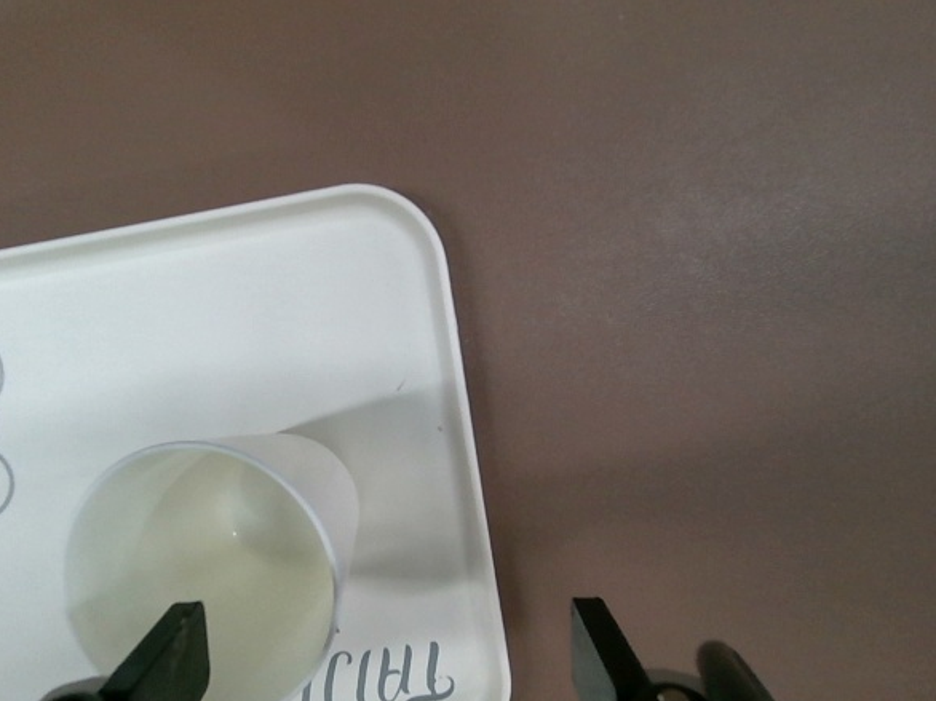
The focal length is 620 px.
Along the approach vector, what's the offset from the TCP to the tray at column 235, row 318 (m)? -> Roughly 0.09m.
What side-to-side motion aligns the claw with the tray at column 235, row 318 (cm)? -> Left by 6cm.
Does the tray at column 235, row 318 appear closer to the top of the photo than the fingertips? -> Yes.
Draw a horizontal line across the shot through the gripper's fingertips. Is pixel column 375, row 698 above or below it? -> Below.
